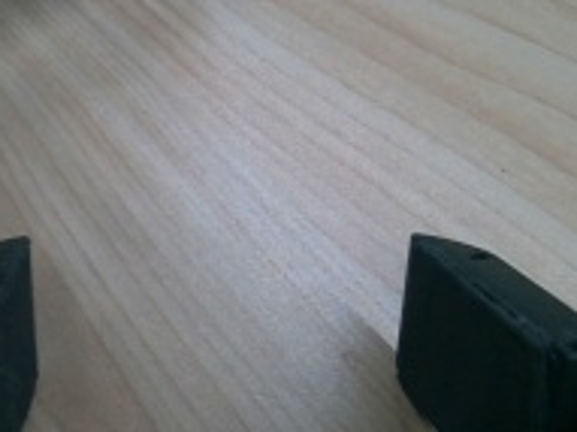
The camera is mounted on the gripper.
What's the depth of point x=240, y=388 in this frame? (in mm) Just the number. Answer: 105
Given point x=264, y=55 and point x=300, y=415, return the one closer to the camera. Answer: point x=300, y=415
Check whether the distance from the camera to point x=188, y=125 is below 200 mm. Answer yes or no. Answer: yes
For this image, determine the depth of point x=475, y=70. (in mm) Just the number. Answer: 152
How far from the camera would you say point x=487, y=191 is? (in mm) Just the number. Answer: 134
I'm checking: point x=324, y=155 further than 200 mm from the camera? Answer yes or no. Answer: no
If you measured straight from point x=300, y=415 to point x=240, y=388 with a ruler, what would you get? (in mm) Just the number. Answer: 10
